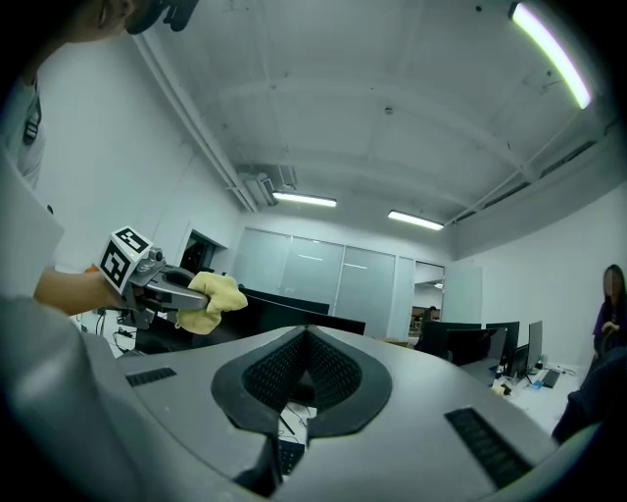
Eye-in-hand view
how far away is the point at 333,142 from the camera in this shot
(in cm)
214.1 centimeters or so.
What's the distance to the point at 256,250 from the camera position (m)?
It's roughly 3.143 meters from the lens.
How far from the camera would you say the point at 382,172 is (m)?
Depth: 2.328 meters.
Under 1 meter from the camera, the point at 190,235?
no
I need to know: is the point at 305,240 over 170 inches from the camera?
no
